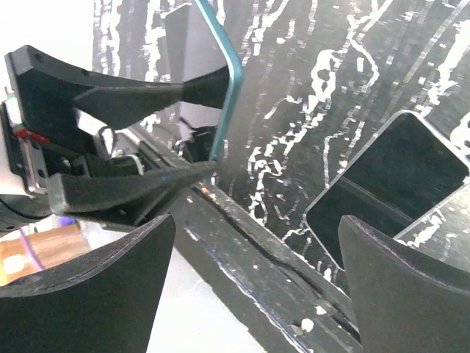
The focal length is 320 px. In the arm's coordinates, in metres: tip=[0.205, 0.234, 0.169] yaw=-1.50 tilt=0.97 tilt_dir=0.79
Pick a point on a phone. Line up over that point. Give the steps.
Phone: pixel (200, 62)
Going straight down, the gripper lands at: (386, 179)
Error right in the image ≈ -0.239 m
Error up in the image ≈ 0.115 m
Image right, in the arm's axes = (cos(yaw), sin(yaw)) = (cos(-1.50), sin(-1.50)) = (0.071, -0.997)
Image up, in the arm's axes = (-sin(yaw), cos(yaw)) = (0.997, 0.071)
Move = error right × image right + error up × image up = -0.239 × (0.071, -0.997) + 0.115 × (0.997, 0.071) = (0.098, 0.246) m
Target = tip + move = (0.205, 0.234) + (0.098, 0.246) = (0.303, 0.480) m
Length of the move = √(0.098² + 0.246²) = 0.265 m
Already lined up (within 0.02 m)? 0.265 ≥ 0.02, so no
